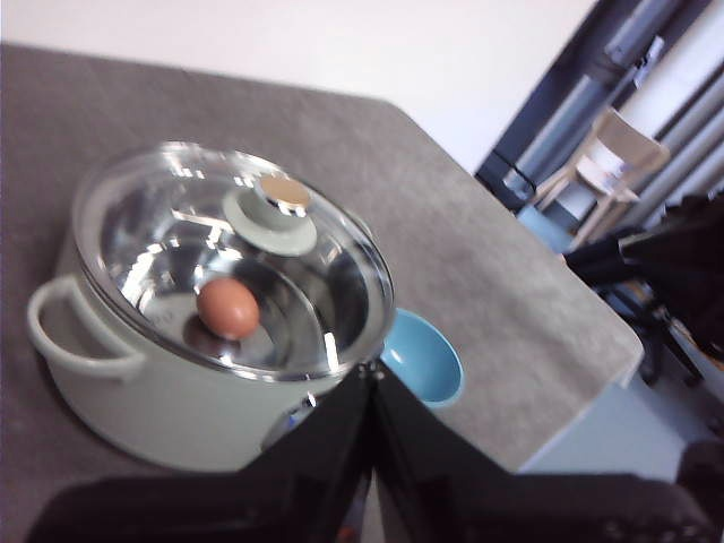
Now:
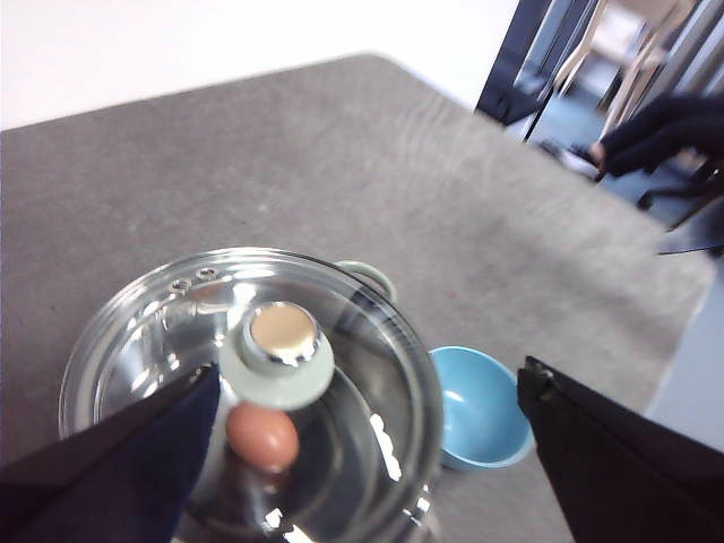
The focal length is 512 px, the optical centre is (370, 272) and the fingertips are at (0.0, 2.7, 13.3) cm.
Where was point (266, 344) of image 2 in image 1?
[269, 193]
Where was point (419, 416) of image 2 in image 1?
[372, 319]
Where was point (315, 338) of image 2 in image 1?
[307, 207]
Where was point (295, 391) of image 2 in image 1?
[280, 243]
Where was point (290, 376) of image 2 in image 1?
[277, 232]
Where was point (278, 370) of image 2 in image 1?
[272, 218]
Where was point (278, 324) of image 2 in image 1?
[282, 187]
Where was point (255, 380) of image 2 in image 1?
[250, 225]
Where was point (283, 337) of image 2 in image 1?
[283, 195]
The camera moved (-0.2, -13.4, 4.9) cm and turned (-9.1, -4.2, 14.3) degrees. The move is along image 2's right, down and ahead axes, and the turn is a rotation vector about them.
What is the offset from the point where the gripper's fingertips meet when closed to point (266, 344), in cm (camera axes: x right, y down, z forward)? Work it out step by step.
In image 1: (269, 193)
Lens distortion: small
Without the rotation = (269, 193) rotated by (9.1, 4.2, -14.3) degrees = (278, 133)
Shift in y = 133 − 344 = -211 px
Pixels from centre = 133 − 272 = -139 px
Depth = (focal length × move down − pixels from centre × move ahead) ÷ shift = (512 × (-13.4) − (-139) × 4.9) ÷ (-211) = (-6860.8 − (-681.1)) ÷ (-211) = -6179.7 ÷ (-211) = 29.3 cm
Right of the camera = (x − centre x) × depth ÷ focal length = (266 − 370) × 29.3 ÷ 512 = -6.0 cm
Down from the camera = (y − centre y) × depth ÷ focal length = (344 − 272) × 29.3 ÷ 512 = 4.1 cm
Offset = (right, down, depth) − fingertips = (-6.0, 4.1, 29.3) − (0.0, 2.7, 13.3) = (-6.0, 1.4, 16.0) cm
Between the fingers? no
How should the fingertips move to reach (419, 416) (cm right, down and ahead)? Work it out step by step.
In image 1: (372, 319)
Lens distortion: small
Without the rotation = (372, 319) rotated by (9.1, 4.2, -14.3) degrees = (411, 232)
Shift in y = 232 − 416 = -184 px
Pixels from centre = 232 − 272 = -40 px
Depth = (focal length × move down − pixels from centre × move ahead) ÷ shift = (512 × (-13.4) − (-40) × 4.9) ÷ (-184) = (-6860.8 − (-196)) ÷ (-184) = -6664.8 ÷ (-184) = 36.2 cm
Right of the camera = (x − centre x) × depth ÷ focal length = (419 − 370) × 36.2 ÷ 512 = 3.5 cm
Down from the camera = (y − centre y) × depth ÷ focal length = (416 − 272) × 36.2 ÷ 512 = 10.2 cm
Offset = (right, down, depth) − fingertips = (3.5, 10.2, 36.2) − (0.0, 2.7, 13.3) = (3.5, 7.5, 22.9) cm
Between the fingers? no
